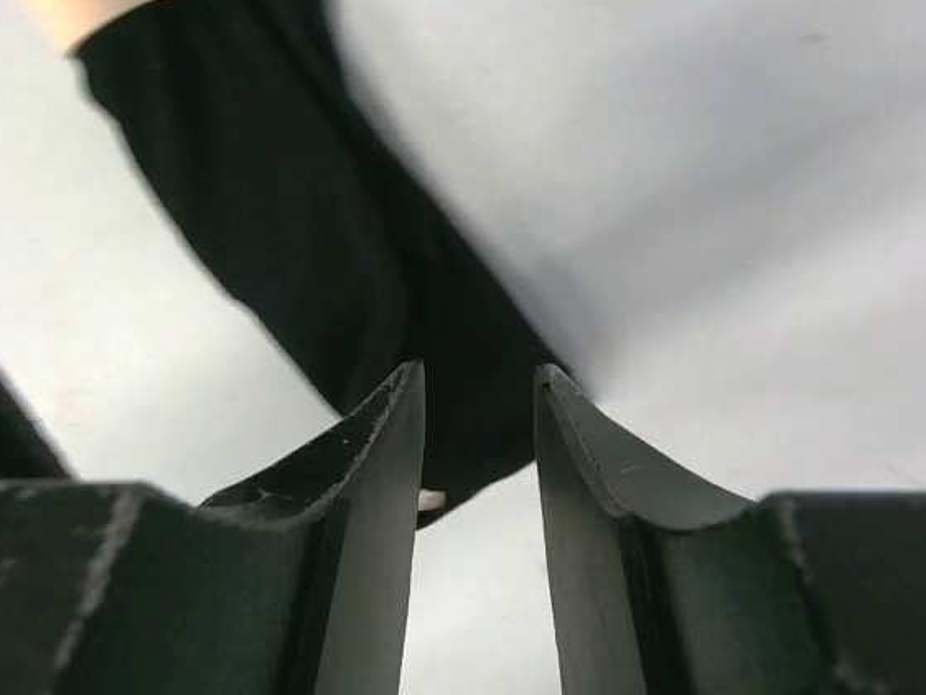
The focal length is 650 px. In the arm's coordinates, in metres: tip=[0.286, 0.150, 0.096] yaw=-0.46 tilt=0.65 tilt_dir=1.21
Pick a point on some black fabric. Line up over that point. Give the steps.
Black fabric: at (218, 78)
Going straight down, the gripper lands at: (498, 303)
Gap right in the picture ≈ -0.091 m
Gap up in the picture ≈ 0.075 m
Picture right, in the arm's axes = (cos(yaw), sin(yaw)) = (cos(-0.46), sin(-0.46)) = (0.896, -0.444)
Picture up, in the arm's axes = (-sin(yaw), cos(yaw)) = (0.444, 0.896)
Move = gap right × picture right + gap up × picture up = -0.091 × (0.896, -0.444) + 0.075 × (0.444, 0.896) = (-0.048, 0.108) m
Target = tip + move = (0.286, 0.150) + (-0.048, 0.108) = (0.238, 0.258) m
Length of the move = √((-0.048)² + 0.108²) = 0.118 m
Lined up before the move (within 0.02 m)? 0.118 ≥ 0.02, so no
